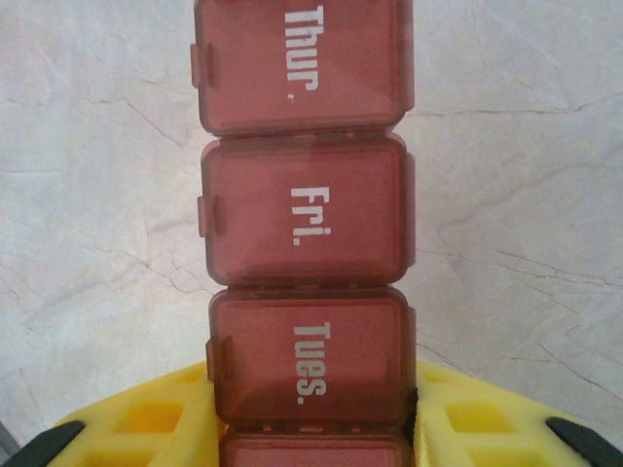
I want to know how far the containers at column 304, row 252 is from the camera. In cm, please. Format: JSON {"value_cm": 7.1}
How much greater is the camera distance to the point at column 471, row 78 than to the point at column 300, row 250 in cm? Format: JSON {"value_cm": 6.5}
I need to know if the point at column 295, row 386 is closer than 14 centimeters to the camera. Format: JSON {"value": true}
How far does the camera sit from the point at column 384, row 144 in cm? Format: JSON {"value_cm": 6.9}
Could you estimate how far the point at column 316, row 227 is from the camera in cm? Format: JSON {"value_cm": 7.1}
Please estimate how far the point at column 316, row 227 lies from the containers at column 304, row 252. In cm, please. Format: JSON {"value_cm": 0.5}
Checking: how far is the point at column 460, row 88 from my camera right now in cm? Format: JSON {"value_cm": 13.8}
what depth is the point at column 443, row 187 at
In cm, please. Format: JSON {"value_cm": 13.8}
